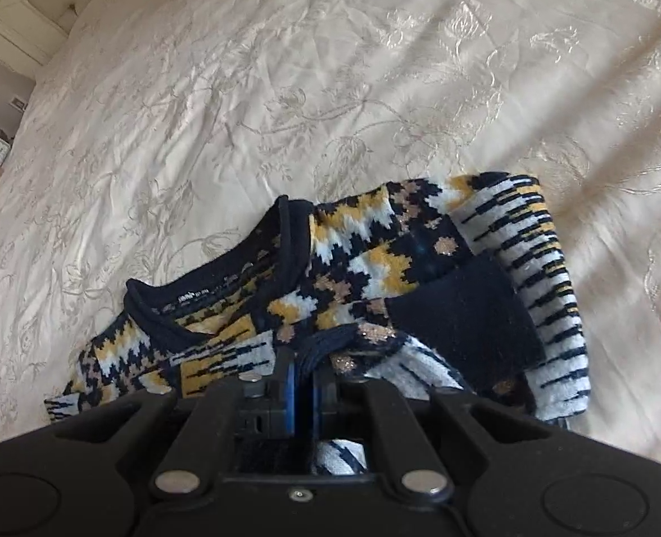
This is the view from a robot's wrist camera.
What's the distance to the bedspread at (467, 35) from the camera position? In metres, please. The bedspread at (467, 35) sits about 0.30 metres away.
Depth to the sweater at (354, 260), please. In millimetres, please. It's about 252 millimetres away.
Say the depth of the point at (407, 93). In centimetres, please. Approximately 31 centimetres.
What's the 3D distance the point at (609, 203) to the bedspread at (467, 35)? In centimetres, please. About 20 centimetres.
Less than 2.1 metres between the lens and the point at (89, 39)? yes
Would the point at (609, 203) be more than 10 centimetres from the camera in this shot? yes
